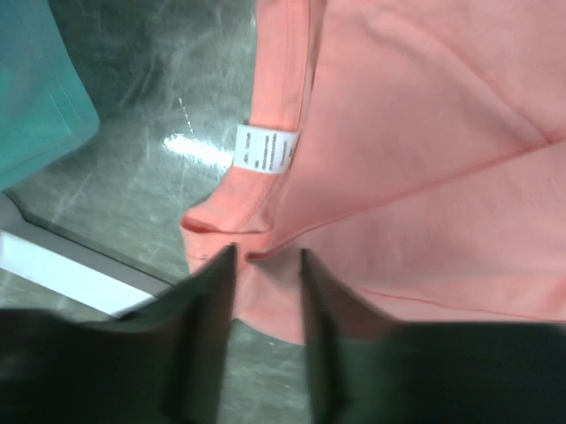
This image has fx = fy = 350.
Ignoring the half of the frame that the part of the fabric at (423,185) is in, which half remains to look at, right or left?
left
After flipping this image so top swaps with bottom, is the fabric at (423,185) on the left or right?
right
